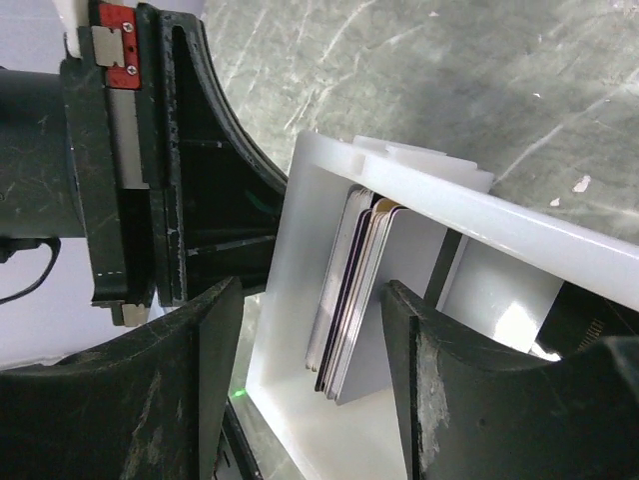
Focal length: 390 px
The estimated depth of point x=96, y=50 from the camera is 10 centimetres.
The estimated depth of point x=514, y=202 from the camera is 16 centimetres.
The estimated depth of point x=376, y=86 from the camera is 22 centimetres.
The estimated depth of point x=171, y=97 from the camera is 11 centimetres.
The estimated depth of point x=225, y=447 from the camera is 36 centimetres.
The estimated depth of point x=215, y=208 from the camera is 14 centimetres.
The depth of point x=548, y=171 is 15 centimetres.
